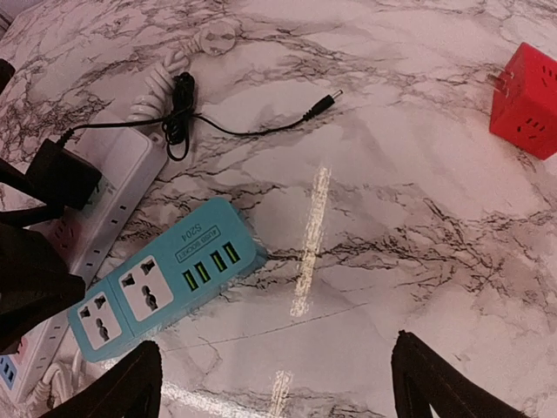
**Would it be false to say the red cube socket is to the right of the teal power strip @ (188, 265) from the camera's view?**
No

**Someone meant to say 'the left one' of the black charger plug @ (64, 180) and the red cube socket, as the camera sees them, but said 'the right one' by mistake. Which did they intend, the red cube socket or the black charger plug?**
The black charger plug

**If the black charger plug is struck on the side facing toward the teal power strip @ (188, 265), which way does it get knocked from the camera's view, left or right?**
Left

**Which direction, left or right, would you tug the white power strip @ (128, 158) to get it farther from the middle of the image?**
Left

